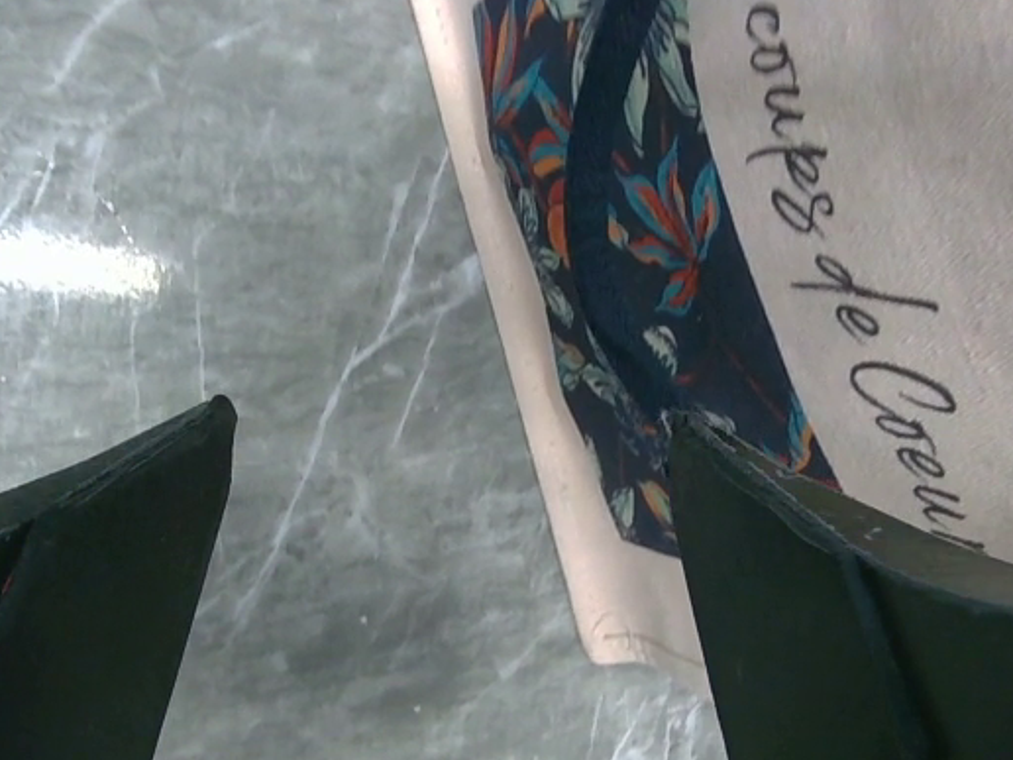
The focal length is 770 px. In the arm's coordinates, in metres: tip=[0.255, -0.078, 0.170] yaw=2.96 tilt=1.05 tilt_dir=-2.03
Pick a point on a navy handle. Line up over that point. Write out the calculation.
Navy handle: at (595, 136)
Where the gripper would land: (284, 418)
Gap right in the image ≈ 0.045 m
Gap up in the image ≈ 0.070 m
Image right, in the arm's axes = (cos(yaw), sin(yaw)) = (cos(2.96), sin(2.96)) = (-0.984, 0.181)
Image up, in the arm's axes = (-sin(yaw), cos(yaw)) = (-0.181, -0.984)
Move = gap right × image right + gap up × image up = 0.045 × (-0.984, 0.181) + 0.070 × (-0.181, -0.984) = (-0.057, -0.061) m
New position = tip + move = (0.255, -0.078) + (-0.057, -0.061) = (0.198, -0.139) m
Length of the move = √((-0.057)² + (-0.061)²) = 0.083 m
Lined up before the move (within 0.02 m)? 0.083 ≥ 0.02, so no
